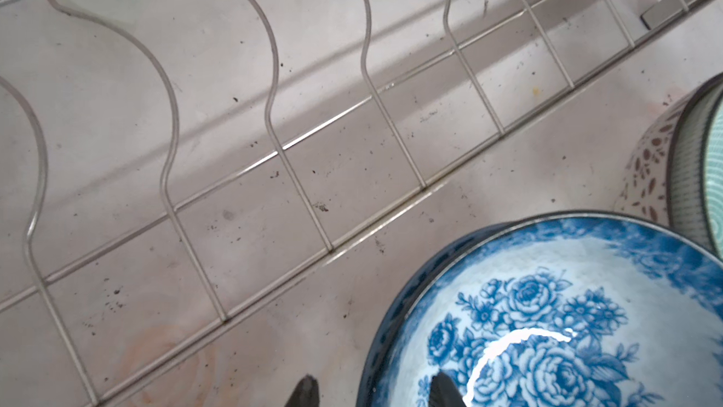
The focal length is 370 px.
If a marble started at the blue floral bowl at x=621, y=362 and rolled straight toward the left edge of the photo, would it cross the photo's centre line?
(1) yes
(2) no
(1) yes

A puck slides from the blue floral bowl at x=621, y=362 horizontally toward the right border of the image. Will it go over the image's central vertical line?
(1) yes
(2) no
(2) no

